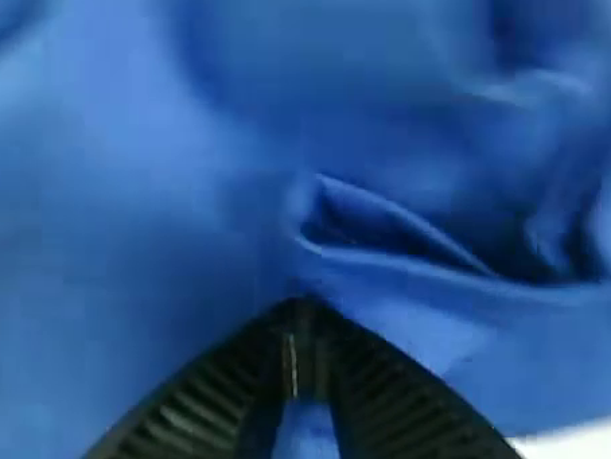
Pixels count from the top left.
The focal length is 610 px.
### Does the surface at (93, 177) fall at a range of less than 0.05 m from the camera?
No

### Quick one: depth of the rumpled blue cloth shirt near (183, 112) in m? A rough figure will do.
0.12 m

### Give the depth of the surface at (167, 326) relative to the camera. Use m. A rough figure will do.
0.13 m

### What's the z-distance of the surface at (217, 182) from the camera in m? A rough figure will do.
0.12 m

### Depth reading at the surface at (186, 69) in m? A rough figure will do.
0.11 m

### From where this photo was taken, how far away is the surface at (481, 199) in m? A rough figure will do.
0.12 m

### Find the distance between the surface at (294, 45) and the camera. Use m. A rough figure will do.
0.11 m

